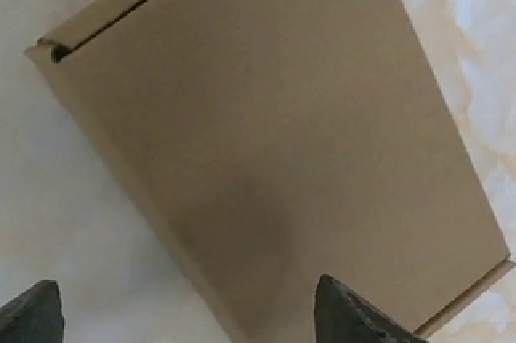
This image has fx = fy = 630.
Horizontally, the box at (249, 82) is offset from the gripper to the right.
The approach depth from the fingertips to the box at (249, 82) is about 0.04m.
